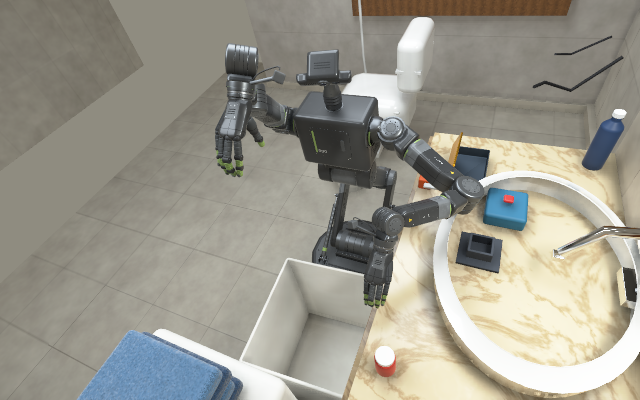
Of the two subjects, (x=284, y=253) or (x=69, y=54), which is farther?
(x=69, y=54)

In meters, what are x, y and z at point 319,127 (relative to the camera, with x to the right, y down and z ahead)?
(-0.002, -0.266, 1.304)

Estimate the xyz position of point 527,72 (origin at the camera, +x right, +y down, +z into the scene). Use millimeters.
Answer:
(1666, -1024, 2855)

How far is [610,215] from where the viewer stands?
1093mm

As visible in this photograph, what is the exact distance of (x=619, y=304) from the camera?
3.295 ft

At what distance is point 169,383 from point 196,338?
138.8cm

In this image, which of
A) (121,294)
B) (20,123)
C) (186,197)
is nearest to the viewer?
(121,294)

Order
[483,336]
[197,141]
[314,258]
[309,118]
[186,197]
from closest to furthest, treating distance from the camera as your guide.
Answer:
[483,336]
[309,118]
[314,258]
[186,197]
[197,141]

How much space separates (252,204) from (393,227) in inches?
76.64

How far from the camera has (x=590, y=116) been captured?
274.2 centimetres

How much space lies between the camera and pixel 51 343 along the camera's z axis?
222.3cm

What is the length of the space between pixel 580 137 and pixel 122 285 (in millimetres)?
3525

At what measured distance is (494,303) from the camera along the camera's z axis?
3.480 feet

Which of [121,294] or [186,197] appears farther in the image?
[186,197]

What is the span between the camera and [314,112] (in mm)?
1301

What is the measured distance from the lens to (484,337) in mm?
906

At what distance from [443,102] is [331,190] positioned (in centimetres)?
144.8

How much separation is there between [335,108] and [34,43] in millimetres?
4139

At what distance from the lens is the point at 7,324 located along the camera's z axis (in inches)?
93.35

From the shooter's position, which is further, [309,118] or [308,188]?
[308,188]

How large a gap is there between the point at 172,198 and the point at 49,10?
8.993 ft

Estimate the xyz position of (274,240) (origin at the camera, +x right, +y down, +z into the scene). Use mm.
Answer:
(-320, 285, 2502)

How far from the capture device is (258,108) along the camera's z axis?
1.076m
